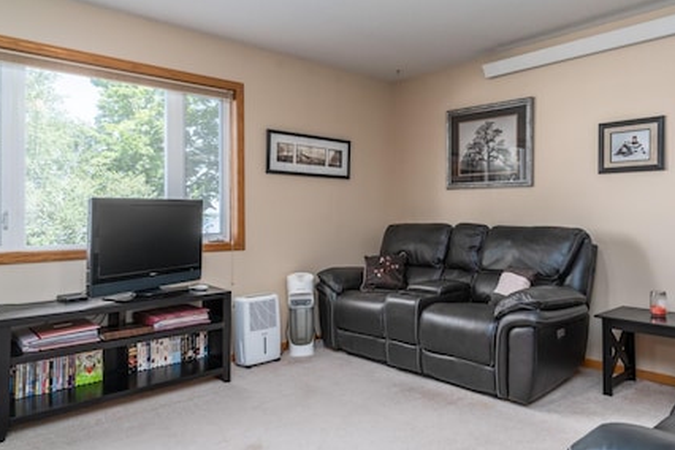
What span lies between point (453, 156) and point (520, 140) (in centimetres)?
72

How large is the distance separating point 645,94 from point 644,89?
36 mm

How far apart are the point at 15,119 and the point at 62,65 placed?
44cm

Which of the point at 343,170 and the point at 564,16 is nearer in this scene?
the point at 564,16

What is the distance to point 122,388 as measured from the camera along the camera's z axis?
10.2ft

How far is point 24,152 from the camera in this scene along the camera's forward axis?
10.6 feet

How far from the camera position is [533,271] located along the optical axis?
342cm

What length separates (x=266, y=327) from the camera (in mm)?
3886

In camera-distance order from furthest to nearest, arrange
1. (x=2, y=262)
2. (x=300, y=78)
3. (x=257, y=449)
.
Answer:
(x=300, y=78), (x=2, y=262), (x=257, y=449)

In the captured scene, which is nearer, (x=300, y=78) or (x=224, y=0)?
(x=224, y=0)

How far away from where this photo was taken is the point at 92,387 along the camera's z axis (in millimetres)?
3135

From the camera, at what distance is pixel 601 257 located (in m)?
3.41

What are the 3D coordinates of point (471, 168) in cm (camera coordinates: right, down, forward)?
(125, -52, 434)

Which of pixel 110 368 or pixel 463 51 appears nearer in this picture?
pixel 110 368

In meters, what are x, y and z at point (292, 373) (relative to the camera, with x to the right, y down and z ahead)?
(-0.31, 1.08, 3.63)

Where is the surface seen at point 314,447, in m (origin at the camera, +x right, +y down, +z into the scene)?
(-0.10, 1.09, 2.44)

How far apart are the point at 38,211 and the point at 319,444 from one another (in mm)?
2276

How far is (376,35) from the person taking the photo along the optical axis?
373 centimetres

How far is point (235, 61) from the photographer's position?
402cm

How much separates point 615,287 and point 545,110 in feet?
4.91

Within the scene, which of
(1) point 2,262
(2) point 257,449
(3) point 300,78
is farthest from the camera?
(3) point 300,78

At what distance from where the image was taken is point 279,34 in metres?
3.79

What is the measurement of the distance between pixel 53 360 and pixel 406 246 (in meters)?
2.69
